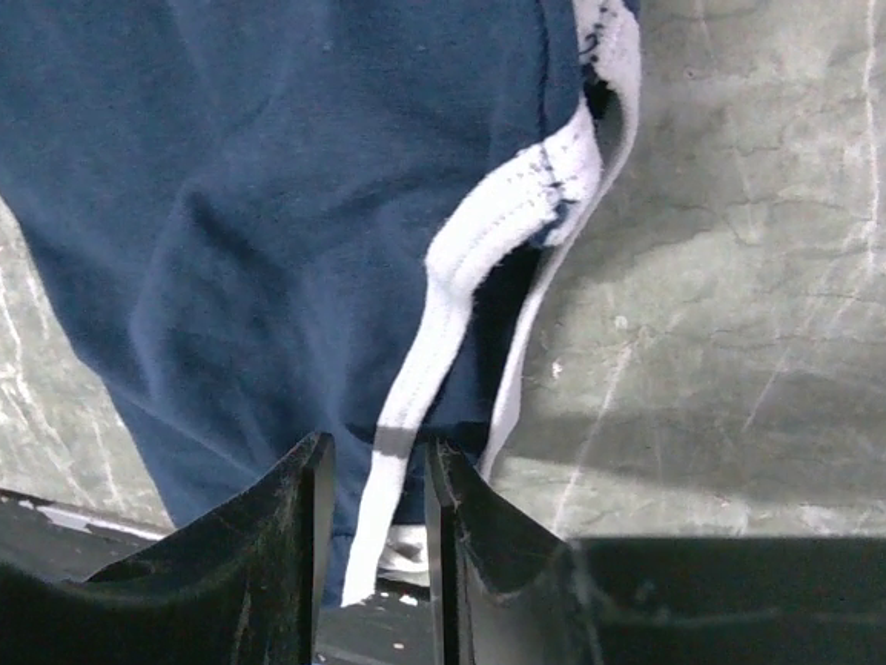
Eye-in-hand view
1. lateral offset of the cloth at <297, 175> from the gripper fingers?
1.4 centimeters to the left.
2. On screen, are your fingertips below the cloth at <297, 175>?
Yes.
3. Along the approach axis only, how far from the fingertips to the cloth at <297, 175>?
2.0 centimeters.
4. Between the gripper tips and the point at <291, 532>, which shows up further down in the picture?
The point at <291, 532>.
